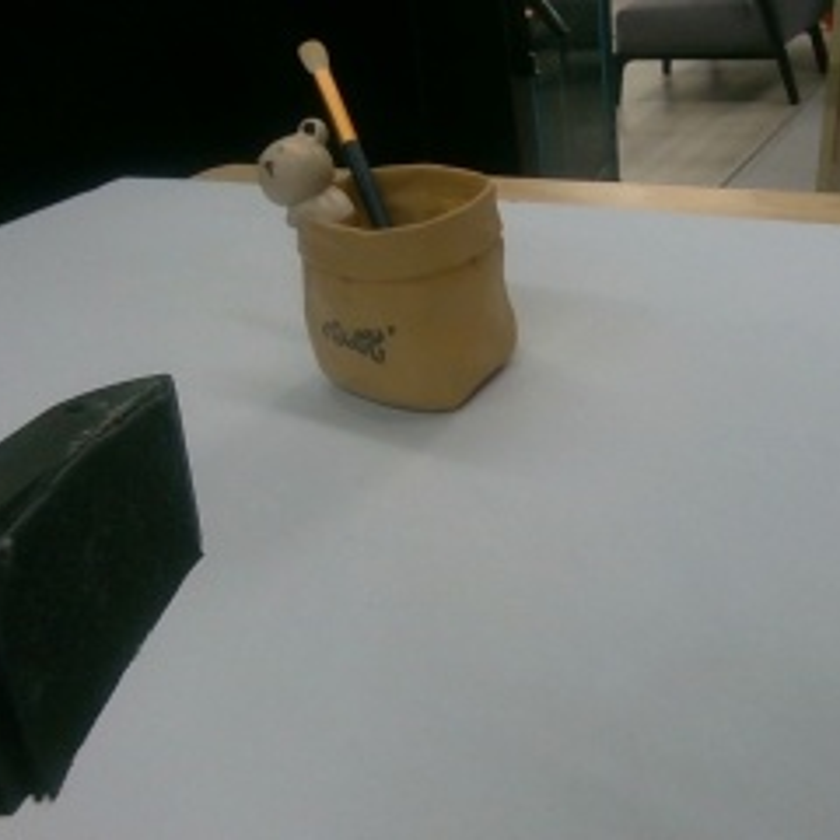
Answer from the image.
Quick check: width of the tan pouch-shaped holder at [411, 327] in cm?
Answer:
7.7cm wide.
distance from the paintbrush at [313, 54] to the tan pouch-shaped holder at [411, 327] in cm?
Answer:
approx 13.1cm
